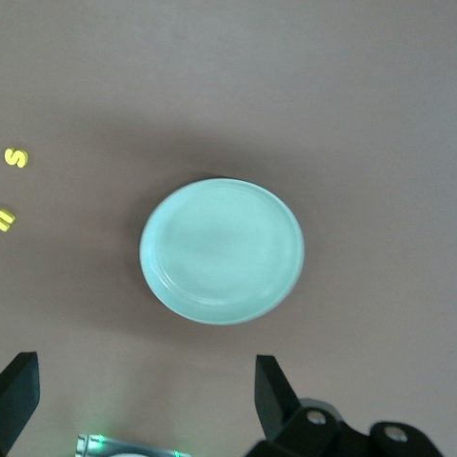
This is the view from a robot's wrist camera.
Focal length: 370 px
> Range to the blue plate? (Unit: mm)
471 millimetres, roughly.
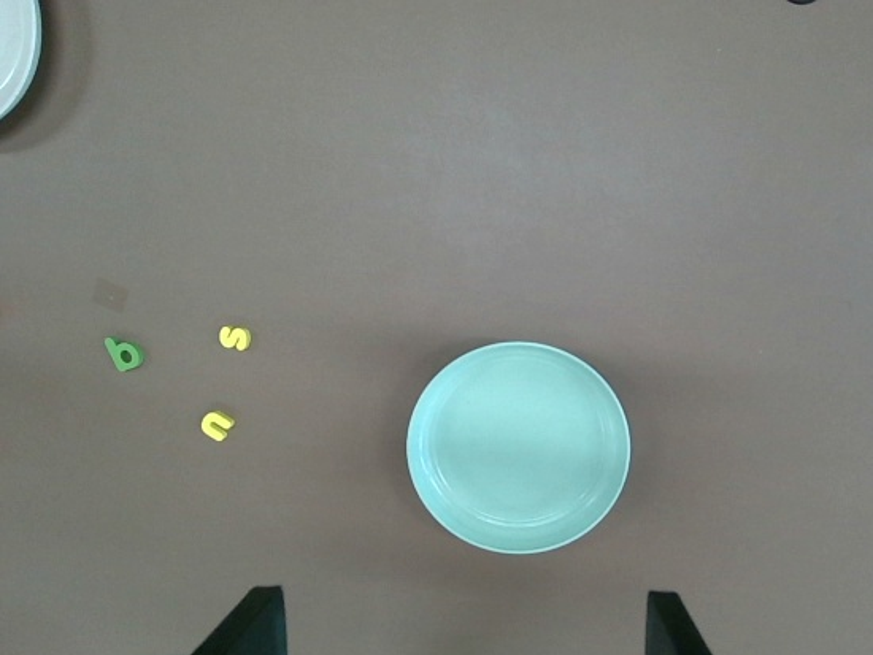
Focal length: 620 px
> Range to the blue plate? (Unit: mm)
567 millimetres, roughly.
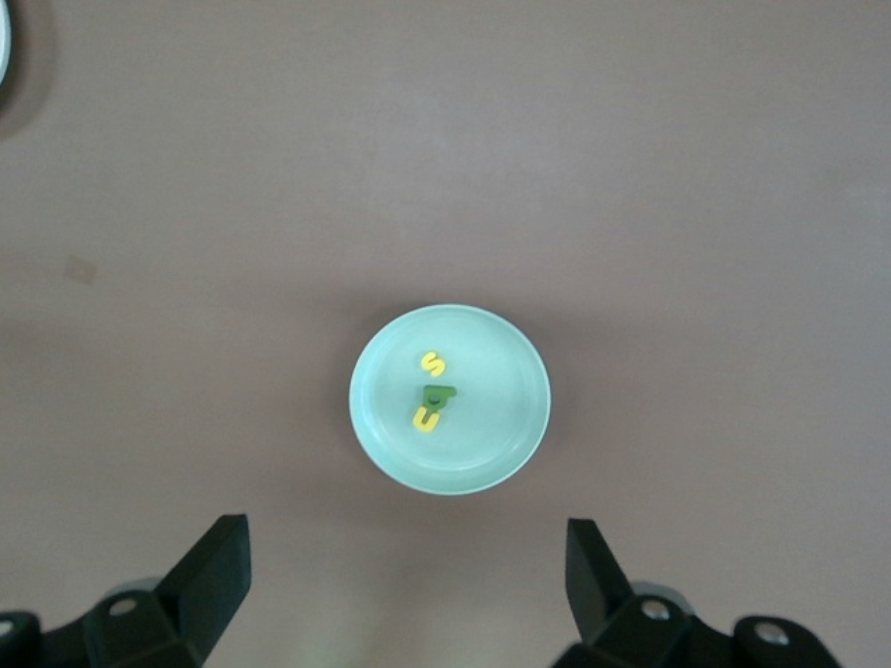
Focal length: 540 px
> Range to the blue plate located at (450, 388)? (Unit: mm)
550 millimetres, roughly.
